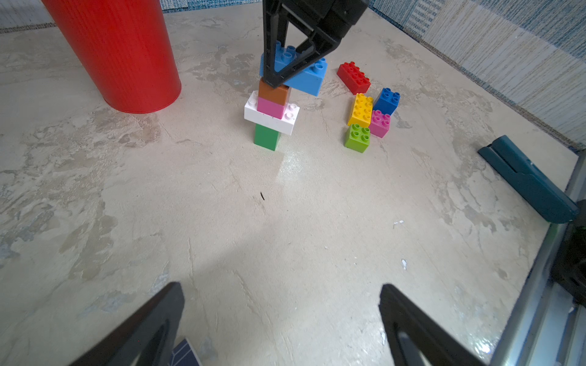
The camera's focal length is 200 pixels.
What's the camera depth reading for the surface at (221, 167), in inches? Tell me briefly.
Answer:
Close to 10.5 inches.
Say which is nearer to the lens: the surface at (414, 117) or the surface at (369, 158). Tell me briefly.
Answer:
The surface at (369, 158), it seems.
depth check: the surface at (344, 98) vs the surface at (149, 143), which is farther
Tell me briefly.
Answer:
The surface at (344, 98) is farther.
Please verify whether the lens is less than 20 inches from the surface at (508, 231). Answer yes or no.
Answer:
yes
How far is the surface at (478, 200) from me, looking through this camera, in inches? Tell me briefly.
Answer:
I'd say 12.5 inches.
